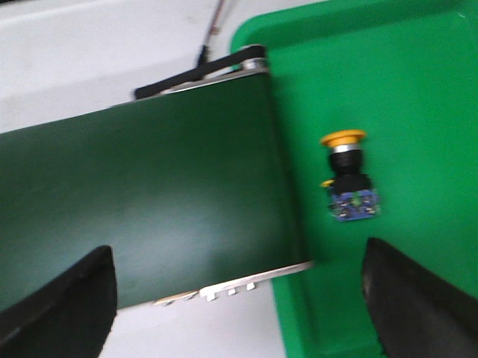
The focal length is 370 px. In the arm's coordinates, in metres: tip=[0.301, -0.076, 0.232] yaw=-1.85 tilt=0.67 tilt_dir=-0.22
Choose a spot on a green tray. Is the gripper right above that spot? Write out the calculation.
Green tray: pixel (387, 68)
Where the gripper would land: (255, 279)
Gap right in the image: about 0.134 m
Gap up in the image: about 0.198 m
Image right, in the arm's axes = (cos(yaw), sin(yaw)) = (cos(-1.85), sin(-1.85)) = (-0.276, -0.961)
Image up, in the arm's axes = (-sin(yaw), cos(yaw)) = (0.961, -0.276)
Move = gap right * image right + gap up * image up = 0.134 * (-0.276, -0.961) + 0.198 * (0.961, -0.276) = (0.153, -0.183) m
Target = tip + move = (0.301, -0.076) + (0.153, -0.183) = (0.454, -0.259) m
Distance to move = sqrt(0.153^2 + (-0.183)^2) = 0.239 m
Lined up (within 0.02 m)? 0.239 >= 0.02, so no
